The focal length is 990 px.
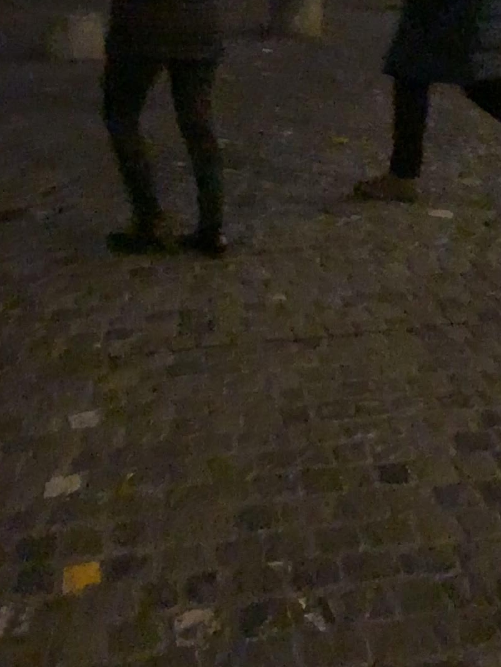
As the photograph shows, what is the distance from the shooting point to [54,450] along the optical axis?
7.92 ft

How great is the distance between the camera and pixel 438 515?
2.09 meters

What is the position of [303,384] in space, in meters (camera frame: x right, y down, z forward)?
(0.14, 0.13, 2.66)

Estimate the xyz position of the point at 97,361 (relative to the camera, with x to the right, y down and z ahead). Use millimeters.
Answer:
(-440, 78, 2851)

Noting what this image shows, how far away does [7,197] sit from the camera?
451cm

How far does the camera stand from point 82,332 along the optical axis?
9.96ft

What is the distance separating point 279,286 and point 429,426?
101 centimetres

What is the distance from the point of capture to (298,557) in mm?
1990

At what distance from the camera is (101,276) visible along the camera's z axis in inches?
136

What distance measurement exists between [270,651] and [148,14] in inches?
85.2

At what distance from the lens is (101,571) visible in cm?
199

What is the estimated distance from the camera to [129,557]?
2.02 meters

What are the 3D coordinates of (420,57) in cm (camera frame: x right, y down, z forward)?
(65, -105, 373)

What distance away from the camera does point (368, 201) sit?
13.4 ft
